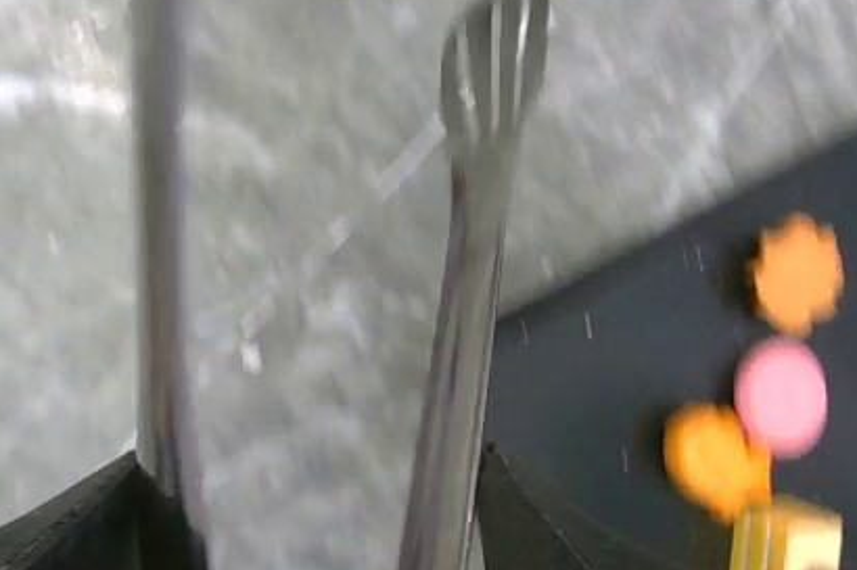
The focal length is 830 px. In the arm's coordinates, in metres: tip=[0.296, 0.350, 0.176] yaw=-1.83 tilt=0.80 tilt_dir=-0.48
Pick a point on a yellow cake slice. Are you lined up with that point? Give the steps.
Yellow cake slice: at (784, 539)
Spot straight below the gripper: (243, 374)
Error right in the picture: about 0.217 m
Error up in the picture: about -0.070 m
Picture right, in the arm's axes = (cos(yaw), sin(yaw)) = (cos(-1.83), sin(-1.83)) = (-0.256, -0.967)
Picture up, in the arm's axes = (-sin(yaw), cos(yaw)) = (0.967, -0.256)
Move = error right * picture right + error up * picture up = 0.217 * (-0.256, -0.967) + (-0.070) * (0.967, -0.256) = (-0.123, -0.192) m
Goal = tip + move = (0.296, 0.350) + (-0.123, -0.192) = (0.173, 0.158) m
Length of the move = sqrt((-0.123)^2 + (-0.192)^2) = 0.228 m
Lined up (within 0.02 m)? 0.228 >= 0.02, so no
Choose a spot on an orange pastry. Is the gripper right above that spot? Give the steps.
Orange pastry: at (799, 266)
Spot straight below the gripper: (243, 374)
Error right in the picture: about 0.226 m
Error up in the picture: about 0.041 m
Picture right, in the arm's axes = (cos(yaw), sin(yaw)) = (cos(-1.83), sin(-1.83)) = (-0.256, -0.967)
Picture up, in the arm's axes = (-sin(yaw), cos(yaw)) = (0.967, -0.256)
Move = error right * picture right + error up * picture up = 0.226 * (-0.256, -0.967) + 0.041 * (0.967, -0.256) = (-0.018, -0.229) m
Goal = tip + move = (0.296, 0.350) + (-0.018, -0.229) = (0.278, 0.121) m
Length of the move = sqrt((-0.018)^2 + (-0.229)^2) = 0.230 m
Lined up (within 0.02 m)? 0.230 >= 0.02, so no
